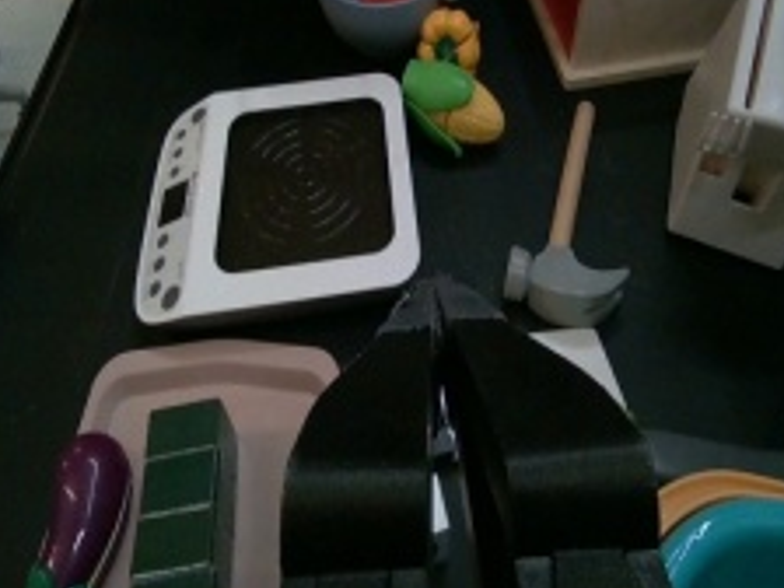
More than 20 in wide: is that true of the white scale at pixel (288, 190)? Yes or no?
No
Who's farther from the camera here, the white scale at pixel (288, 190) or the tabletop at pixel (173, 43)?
The tabletop is further.
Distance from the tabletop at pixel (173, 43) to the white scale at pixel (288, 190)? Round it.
22 cm or so.
